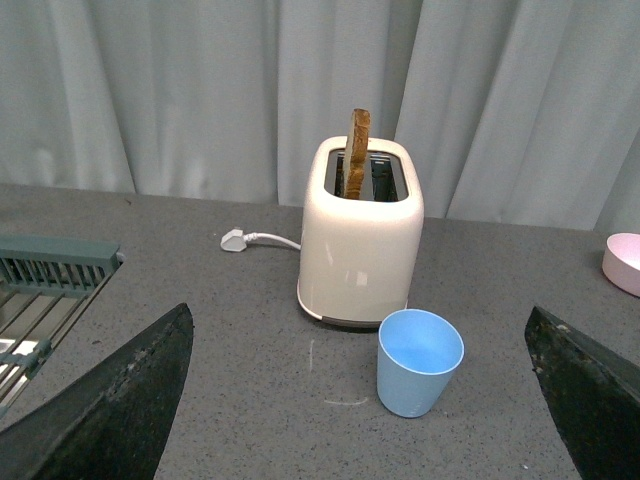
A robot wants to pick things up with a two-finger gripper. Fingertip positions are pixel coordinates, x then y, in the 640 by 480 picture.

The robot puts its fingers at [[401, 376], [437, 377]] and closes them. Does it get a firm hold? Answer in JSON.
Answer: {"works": false, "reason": "too_narrow"}

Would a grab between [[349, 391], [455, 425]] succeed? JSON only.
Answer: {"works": false, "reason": "misses"}

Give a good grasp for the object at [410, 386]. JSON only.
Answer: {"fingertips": [[369, 342], [463, 374]]}

